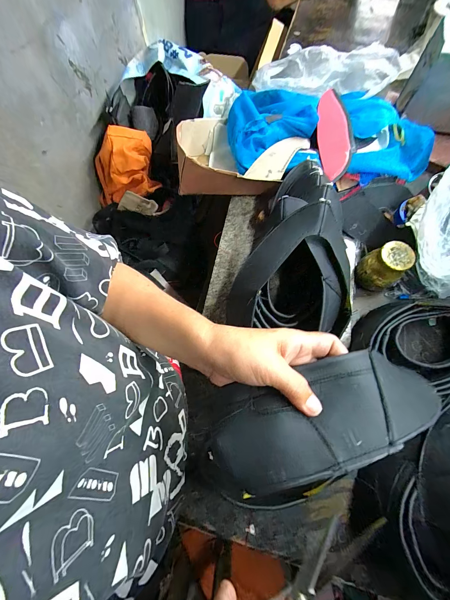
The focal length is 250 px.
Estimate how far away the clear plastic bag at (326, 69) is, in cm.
49.7
